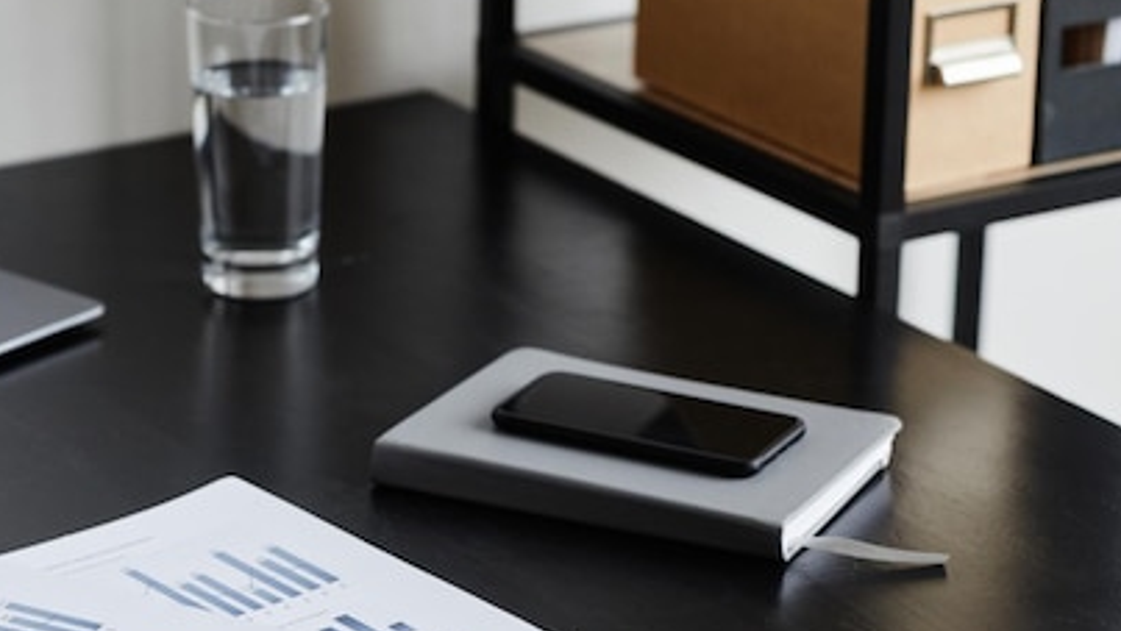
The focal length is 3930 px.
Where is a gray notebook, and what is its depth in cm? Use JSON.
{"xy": [627, 482], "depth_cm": 163.7}
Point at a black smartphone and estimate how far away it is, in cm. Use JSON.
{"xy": [649, 423], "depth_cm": 167.6}
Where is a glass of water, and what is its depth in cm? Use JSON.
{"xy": [260, 134], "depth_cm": 188.1}
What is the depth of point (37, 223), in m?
2.031
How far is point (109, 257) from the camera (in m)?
1.978
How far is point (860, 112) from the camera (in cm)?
190.7
